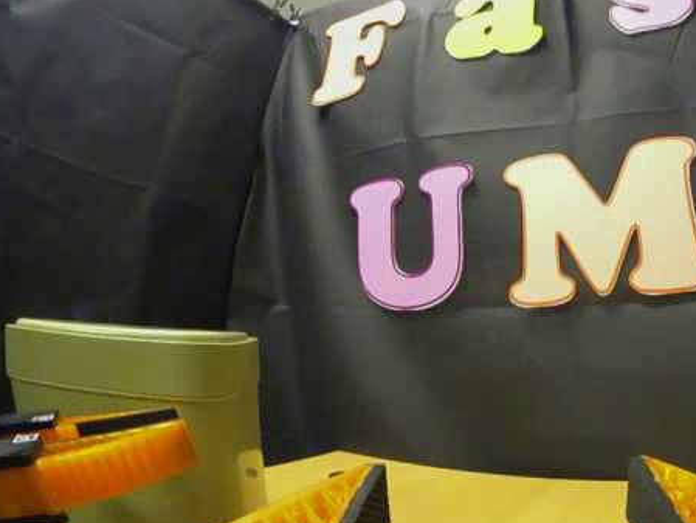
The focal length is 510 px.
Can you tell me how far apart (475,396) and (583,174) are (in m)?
0.472

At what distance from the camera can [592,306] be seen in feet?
2.380

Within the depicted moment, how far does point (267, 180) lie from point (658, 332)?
3.266 feet

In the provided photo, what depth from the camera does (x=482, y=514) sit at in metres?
0.579

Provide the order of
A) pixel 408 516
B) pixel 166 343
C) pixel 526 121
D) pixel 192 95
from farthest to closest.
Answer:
1. pixel 192 95
2. pixel 526 121
3. pixel 408 516
4. pixel 166 343

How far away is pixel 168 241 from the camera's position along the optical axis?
1131 mm

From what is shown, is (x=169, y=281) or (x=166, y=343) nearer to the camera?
(x=166, y=343)

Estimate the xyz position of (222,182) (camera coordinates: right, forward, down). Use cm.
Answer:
(-32.5, 126.1, -22.4)

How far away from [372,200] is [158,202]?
1.619ft

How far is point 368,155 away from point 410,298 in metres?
0.377

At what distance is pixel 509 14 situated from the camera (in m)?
0.929

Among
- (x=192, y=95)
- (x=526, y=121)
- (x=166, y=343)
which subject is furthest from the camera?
(x=192, y=95)

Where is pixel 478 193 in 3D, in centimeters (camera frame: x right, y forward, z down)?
(23.4, 90.1, -14.4)

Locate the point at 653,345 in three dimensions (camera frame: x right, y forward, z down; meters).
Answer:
(0.448, 0.652, 0.142)

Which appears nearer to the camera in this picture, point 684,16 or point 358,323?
point 684,16

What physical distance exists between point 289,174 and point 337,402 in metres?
0.626

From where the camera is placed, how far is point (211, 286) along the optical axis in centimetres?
121.2

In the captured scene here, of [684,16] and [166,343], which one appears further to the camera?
[684,16]

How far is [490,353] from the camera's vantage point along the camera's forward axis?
0.832 metres

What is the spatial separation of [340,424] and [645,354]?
64.9cm

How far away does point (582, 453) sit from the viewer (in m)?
0.694

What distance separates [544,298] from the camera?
0.782 meters

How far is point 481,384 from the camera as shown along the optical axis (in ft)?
2.735
